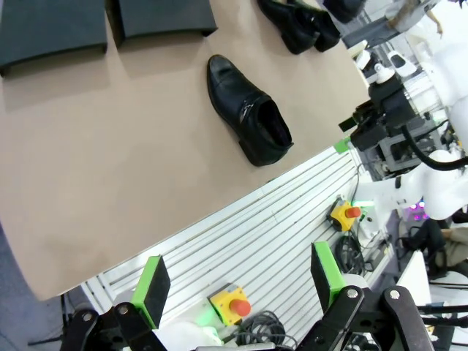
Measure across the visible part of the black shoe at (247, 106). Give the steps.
Physical size ≈ 10.0 cm
Edges: (226, 121), (266, 94)
Apparent size = √((266 - 226)² + (121 - 94)²) = 48 px
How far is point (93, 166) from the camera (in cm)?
41.3
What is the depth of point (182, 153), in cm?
50.3
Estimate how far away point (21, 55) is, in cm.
30.7
